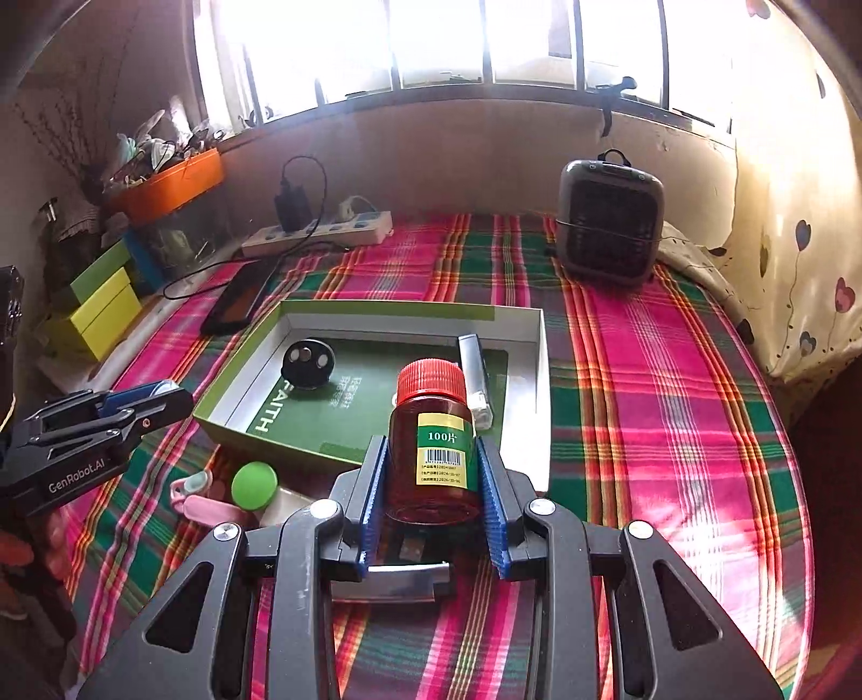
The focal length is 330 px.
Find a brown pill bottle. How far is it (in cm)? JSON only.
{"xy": [432, 477], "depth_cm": 9.3}
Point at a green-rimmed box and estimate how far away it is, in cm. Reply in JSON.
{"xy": [285, 426], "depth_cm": 22.9}
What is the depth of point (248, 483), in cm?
16.8
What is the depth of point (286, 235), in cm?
46.9
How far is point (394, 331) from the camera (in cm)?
28.9
